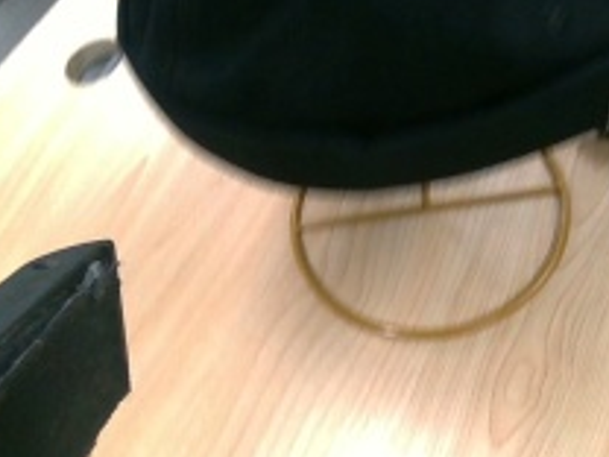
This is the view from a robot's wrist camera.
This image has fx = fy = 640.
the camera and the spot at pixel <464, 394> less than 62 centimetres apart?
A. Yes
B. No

A. Yes

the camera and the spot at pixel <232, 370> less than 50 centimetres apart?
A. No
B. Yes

B. Yes

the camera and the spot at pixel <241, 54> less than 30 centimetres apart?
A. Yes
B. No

A. Yes

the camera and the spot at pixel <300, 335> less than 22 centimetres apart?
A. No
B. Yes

A. No

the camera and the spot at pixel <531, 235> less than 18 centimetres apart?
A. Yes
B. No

B. No

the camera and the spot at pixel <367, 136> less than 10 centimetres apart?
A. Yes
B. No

B. No

